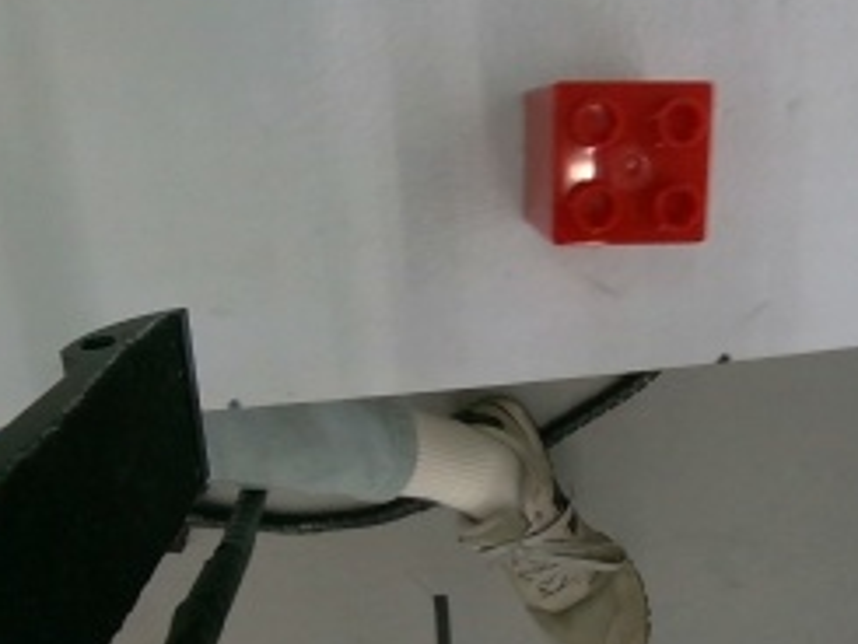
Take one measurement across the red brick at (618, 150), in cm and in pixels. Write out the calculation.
True size ≈ 3.1 cm
Edges: (618, 82), (618, 243)
Size in the image = 243 - 82 = 161 px
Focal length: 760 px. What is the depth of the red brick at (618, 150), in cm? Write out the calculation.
Depth = focal length * true size / size in the image = 760 * 3.1 / 161 = 14.6 cm
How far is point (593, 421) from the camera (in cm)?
74.2
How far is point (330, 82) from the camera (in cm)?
17.8
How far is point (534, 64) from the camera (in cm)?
18.1
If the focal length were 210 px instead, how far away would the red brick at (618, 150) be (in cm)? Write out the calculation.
Depth = focal length * true size / size in the image = 210 * 3.1 / 161 = 4.0 cm
